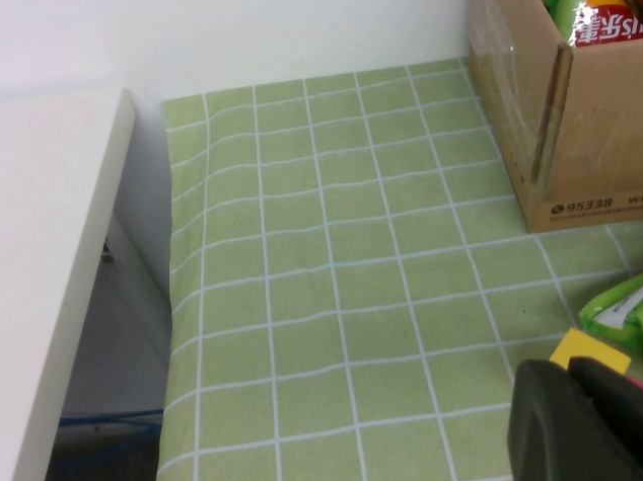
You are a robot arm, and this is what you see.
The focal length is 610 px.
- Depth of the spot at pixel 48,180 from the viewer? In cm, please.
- 52.2 cm
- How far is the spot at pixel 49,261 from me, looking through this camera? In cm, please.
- 45.8 cm
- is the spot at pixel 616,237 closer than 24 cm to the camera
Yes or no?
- No
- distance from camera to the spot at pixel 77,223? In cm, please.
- 48.3 cm
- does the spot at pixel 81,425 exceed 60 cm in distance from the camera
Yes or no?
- Yes
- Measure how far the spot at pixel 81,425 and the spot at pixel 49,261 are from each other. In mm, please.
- 867 mm
